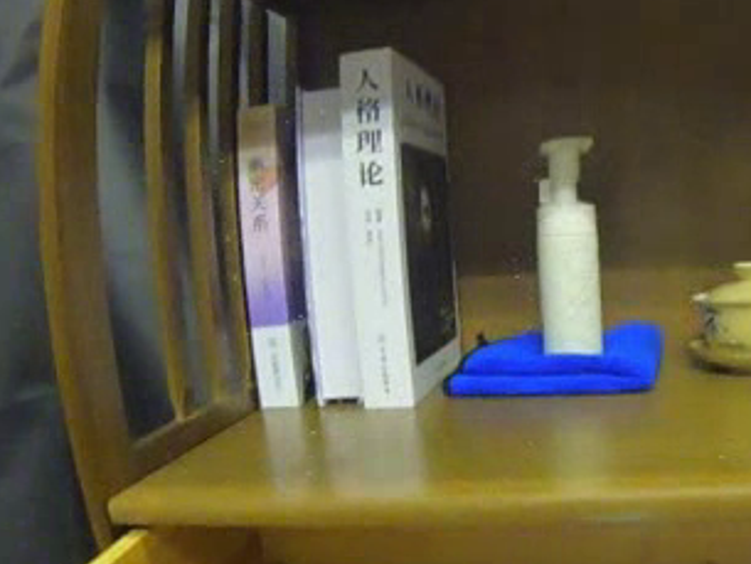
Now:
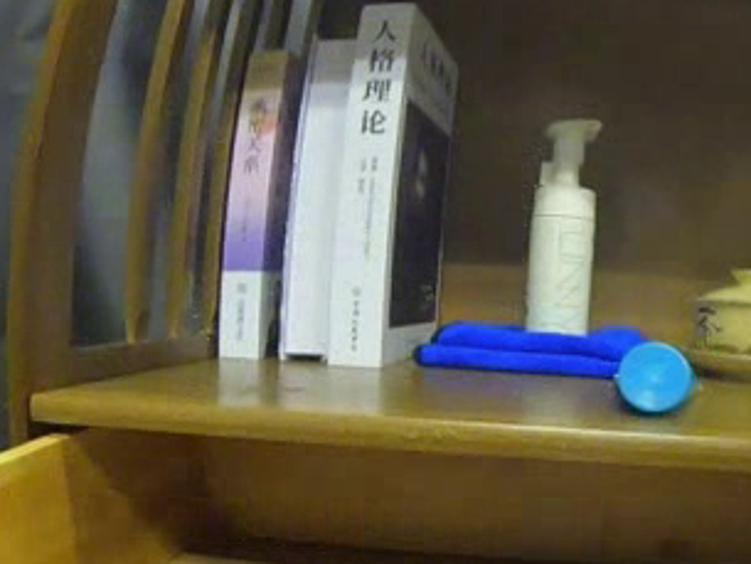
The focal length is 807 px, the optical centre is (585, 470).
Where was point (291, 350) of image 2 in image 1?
[329, 396]
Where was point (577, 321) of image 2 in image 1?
[592, 334]
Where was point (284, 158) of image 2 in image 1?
[290, 214]
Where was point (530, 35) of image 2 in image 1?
[512, 39]
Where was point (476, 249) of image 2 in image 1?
[487, 262]
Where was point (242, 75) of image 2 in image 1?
[234, 131]
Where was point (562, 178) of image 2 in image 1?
[561, 195]
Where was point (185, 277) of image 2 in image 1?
[218, 335]
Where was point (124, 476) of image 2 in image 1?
[197, 553]
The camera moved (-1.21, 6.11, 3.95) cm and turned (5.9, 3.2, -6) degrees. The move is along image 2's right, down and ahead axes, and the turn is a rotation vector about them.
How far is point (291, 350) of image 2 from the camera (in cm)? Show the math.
Match in image 1: (329, 396)
Lens distortion: too large to triangulate
Depth ~ 48.2 cm
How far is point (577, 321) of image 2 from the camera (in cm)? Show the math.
Match in image 1: (592, 334)
Lens distortion: too large to triangulate
Depth ~ 53.9 cm
